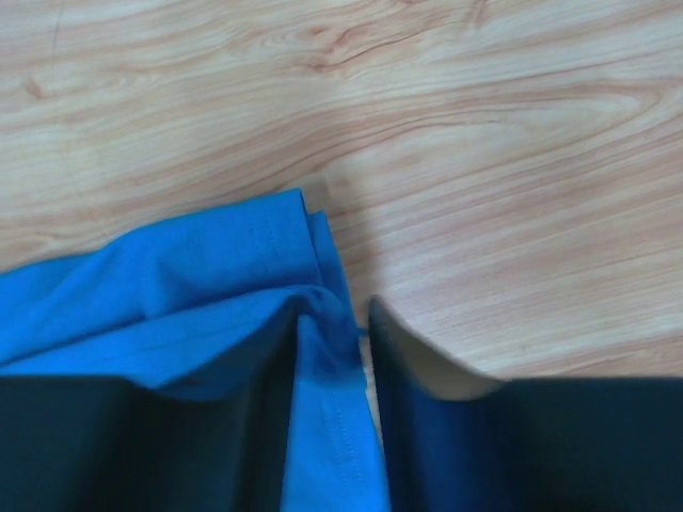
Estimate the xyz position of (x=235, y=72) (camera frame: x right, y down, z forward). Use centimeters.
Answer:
(-4.3, -7.8, 17.6)

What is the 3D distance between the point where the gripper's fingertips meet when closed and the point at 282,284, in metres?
0.026

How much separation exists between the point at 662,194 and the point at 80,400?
22.3 centimetres

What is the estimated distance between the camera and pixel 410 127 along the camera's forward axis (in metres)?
0.178

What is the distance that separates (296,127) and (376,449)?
0.144 metres

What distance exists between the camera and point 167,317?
0.158 metres

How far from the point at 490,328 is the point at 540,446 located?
0.530ft

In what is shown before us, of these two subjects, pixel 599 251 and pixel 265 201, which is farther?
pixel 599 251

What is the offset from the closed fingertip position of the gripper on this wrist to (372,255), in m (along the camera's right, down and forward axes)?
(0.017, -0.020, 0.031)

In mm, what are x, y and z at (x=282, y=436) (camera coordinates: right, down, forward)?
(-12, 41, 93)

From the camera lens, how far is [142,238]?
0.519ft

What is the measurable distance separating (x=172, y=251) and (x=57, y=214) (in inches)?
2.53

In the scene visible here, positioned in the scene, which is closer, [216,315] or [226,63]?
[216,315]

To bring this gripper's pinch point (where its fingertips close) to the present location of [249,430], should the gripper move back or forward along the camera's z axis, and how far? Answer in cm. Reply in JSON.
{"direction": "back", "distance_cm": 9.0}

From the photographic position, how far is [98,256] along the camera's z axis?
164 millimetres

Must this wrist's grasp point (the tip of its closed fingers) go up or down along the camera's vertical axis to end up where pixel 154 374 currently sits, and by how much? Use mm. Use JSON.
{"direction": "down", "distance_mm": 27}

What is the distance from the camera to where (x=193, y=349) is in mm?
158

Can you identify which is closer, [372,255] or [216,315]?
[216,315]

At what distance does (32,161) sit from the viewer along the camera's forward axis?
17.7 centimetres

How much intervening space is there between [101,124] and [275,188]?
0.080 m

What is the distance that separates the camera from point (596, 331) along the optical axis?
0.599 ft

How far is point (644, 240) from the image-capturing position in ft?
0.592

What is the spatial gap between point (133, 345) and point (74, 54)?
4.99 inches

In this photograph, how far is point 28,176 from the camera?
0.178m

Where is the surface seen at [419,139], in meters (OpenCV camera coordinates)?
(0.036, -0.050, 0.178)
